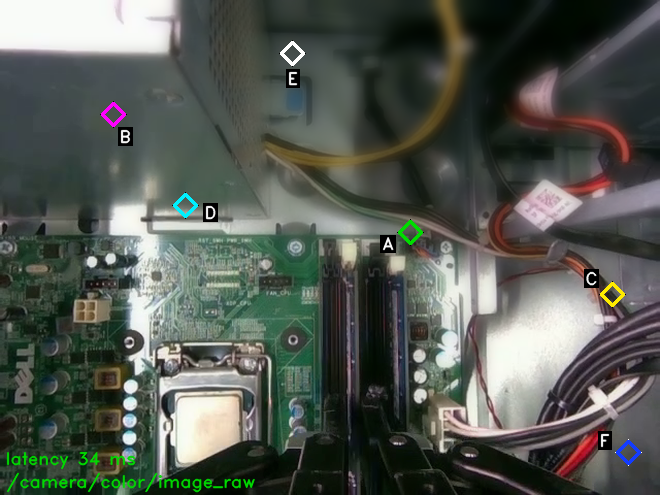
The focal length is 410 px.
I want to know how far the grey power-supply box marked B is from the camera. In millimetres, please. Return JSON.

{"answer_mm": 74}

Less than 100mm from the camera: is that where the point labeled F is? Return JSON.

{"answer": false}

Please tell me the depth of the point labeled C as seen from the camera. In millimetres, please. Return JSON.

{"answer_mm": 166}

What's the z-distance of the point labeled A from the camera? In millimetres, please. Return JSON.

{"answer_mm": 200}

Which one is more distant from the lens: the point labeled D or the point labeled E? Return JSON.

{"answer": "point labeled E"}

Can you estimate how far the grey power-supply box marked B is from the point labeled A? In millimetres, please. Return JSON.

{"answer_mm": 150}

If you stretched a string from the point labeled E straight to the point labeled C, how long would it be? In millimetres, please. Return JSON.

{"answer_mm": 188}

